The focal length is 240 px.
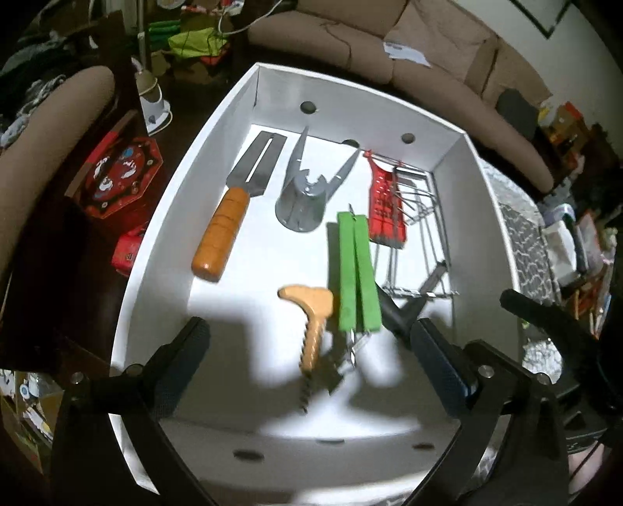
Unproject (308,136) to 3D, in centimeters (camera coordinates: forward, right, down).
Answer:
(32.2, -0.2, -16.7)

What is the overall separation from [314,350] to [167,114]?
43.44 inches

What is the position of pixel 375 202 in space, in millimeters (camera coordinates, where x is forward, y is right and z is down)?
(294, 85, -62)

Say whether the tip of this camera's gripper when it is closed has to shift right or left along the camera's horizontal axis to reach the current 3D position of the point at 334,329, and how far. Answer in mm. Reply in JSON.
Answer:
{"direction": "right", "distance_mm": 25}

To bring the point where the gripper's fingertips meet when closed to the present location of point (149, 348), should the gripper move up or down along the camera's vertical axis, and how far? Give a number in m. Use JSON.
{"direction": "down", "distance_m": 0.028}

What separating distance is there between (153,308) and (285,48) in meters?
0.978

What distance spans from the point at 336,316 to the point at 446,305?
15.0 centimetres

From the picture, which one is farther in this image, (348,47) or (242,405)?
(348,47)

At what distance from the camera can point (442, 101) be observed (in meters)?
0.745

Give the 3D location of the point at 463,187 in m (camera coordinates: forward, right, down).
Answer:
(0.270, 0.210, -0.087)

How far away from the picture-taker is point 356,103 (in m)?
0.265

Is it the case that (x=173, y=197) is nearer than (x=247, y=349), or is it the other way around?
(x=173, y=197)

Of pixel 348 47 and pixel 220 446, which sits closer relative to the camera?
pixel 220 446

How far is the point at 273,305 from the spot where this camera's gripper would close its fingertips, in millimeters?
94

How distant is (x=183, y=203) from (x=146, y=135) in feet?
1.872

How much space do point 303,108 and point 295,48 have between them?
2.283 ft

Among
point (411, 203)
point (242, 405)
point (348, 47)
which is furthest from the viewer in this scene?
point (348, 47)

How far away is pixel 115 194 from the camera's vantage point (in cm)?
39.7

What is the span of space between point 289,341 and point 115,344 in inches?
5.84

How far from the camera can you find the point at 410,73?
0.716m

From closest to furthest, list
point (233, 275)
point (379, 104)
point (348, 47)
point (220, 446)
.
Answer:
point (220, 446) → point (233, 275) → point (379, 104) → point (348, 47)

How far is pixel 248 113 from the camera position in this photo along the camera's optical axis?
265mm

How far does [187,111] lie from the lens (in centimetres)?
84.7

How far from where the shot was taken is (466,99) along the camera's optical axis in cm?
76.4

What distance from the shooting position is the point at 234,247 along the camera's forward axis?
0.231 metres

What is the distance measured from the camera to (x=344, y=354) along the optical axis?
0.214 m

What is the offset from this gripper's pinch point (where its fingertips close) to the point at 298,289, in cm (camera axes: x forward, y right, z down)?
(8.5, -1.0, 0.0)
